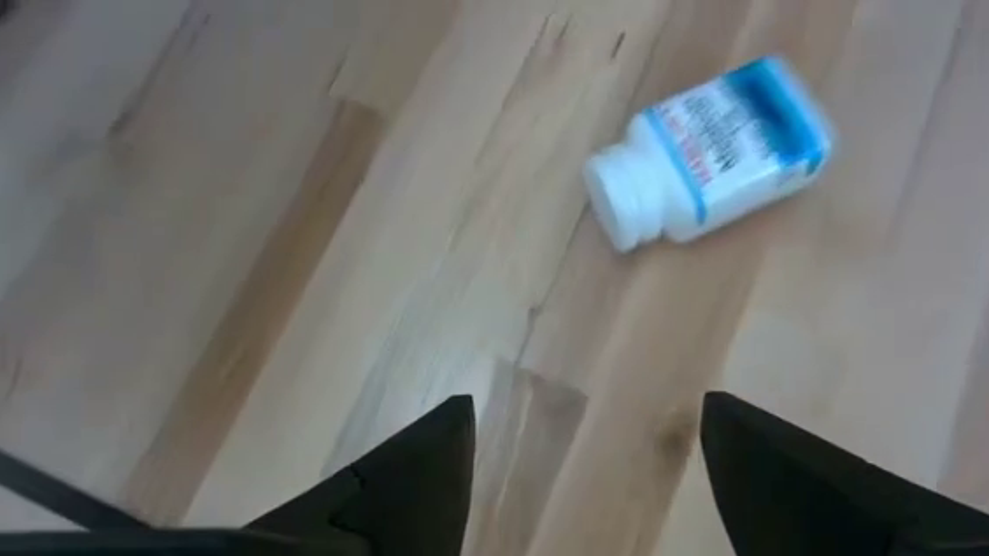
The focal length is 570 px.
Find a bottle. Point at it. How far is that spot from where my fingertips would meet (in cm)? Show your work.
Where the fingertips would meet: pixel (587, 421), depth ≈ 11.0 cm
Bottle: pixel (726, 148), depth ≈ 20.5 cm
Ahead = object depth − fingertip depth = 20.5 − 11.0 = 9.5 cm
Right of the fingertips ≈ 6.0 cm
Down from the fingertips ≈ -8.2 cm
Distance = √(ahead² + right² + down²) = √(9.5² + 6.0² + (-8.2)²) = 13.9 cm
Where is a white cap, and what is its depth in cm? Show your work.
Pixel: (621, 178)
Opposite edges: (605, 149), (648, 241)
Span in the image = √((648 − 605)² + (241 − 149)²) = 102 px
Physical span ≈ 3.9 cm
Depth = focal length × physical span ÷ span in the image = 570 × 3.9 ÷ 102 = 21.8 cm
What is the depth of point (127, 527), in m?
0.23
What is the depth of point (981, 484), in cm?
21.0
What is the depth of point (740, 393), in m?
0.23
